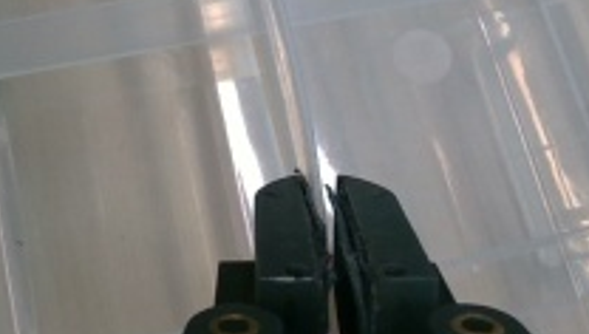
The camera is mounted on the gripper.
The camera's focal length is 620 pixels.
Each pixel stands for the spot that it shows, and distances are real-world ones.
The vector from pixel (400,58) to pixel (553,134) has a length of 8.8 cm.
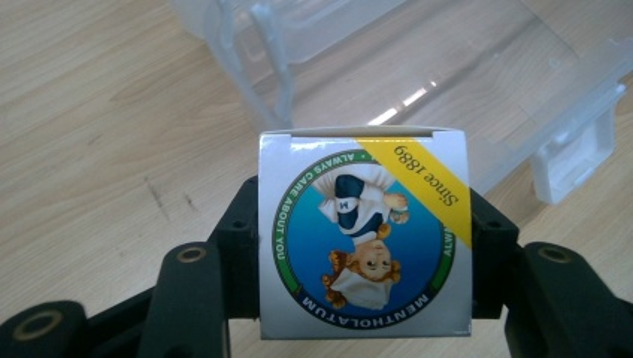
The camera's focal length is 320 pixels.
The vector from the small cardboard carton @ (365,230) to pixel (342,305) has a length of 1.8 cm.
